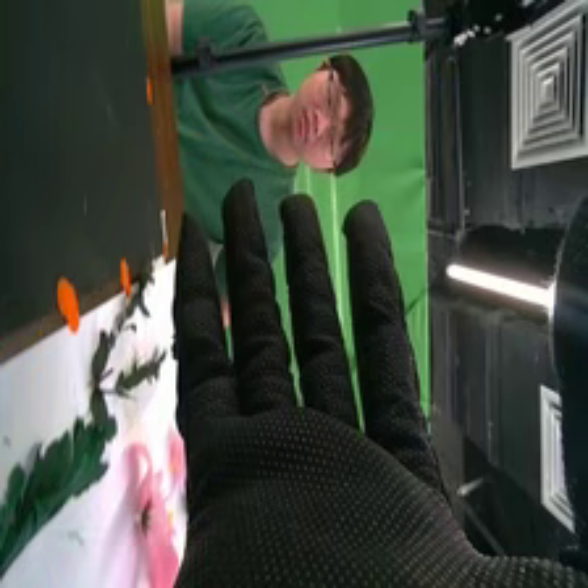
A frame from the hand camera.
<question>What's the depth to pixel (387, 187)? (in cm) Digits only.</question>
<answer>144</answer>
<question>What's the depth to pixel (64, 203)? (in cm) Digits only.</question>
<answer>19</answer>
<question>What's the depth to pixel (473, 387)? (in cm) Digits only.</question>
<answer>232</answer>
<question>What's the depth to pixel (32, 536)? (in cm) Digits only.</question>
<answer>14</answer>
